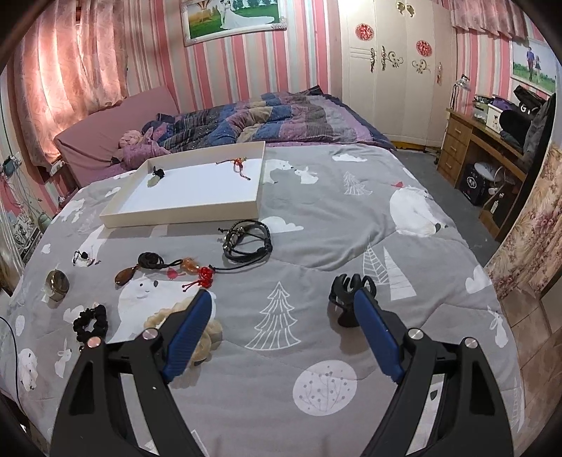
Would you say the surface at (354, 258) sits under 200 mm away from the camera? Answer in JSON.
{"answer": false}

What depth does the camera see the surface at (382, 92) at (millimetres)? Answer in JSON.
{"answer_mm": 1873}

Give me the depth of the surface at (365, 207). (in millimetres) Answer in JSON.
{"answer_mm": 326}

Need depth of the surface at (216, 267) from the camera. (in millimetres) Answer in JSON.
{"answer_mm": 264}

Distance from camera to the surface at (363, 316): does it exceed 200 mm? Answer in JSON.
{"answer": false}

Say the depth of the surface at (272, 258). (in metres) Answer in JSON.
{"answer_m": 0.269}

